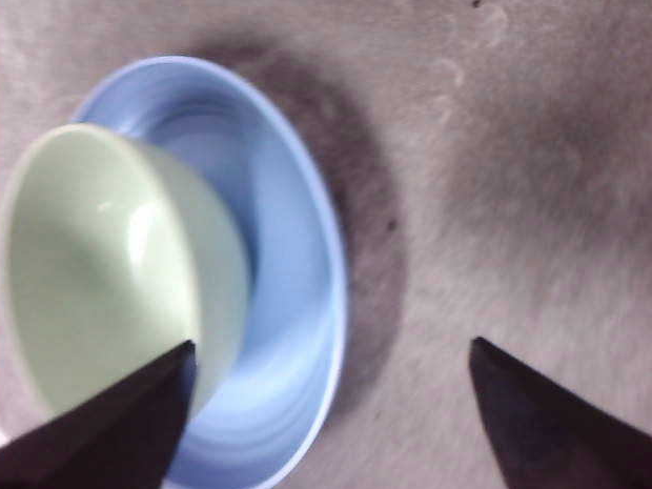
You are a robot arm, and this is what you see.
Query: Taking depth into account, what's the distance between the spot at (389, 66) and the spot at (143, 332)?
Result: It's about 0.187 m.
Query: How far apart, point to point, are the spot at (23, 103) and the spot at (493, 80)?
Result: 0.308 m
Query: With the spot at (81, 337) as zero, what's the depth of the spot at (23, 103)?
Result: Roughly 0.068 m.
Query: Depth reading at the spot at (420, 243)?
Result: Depth: 0.177 m.
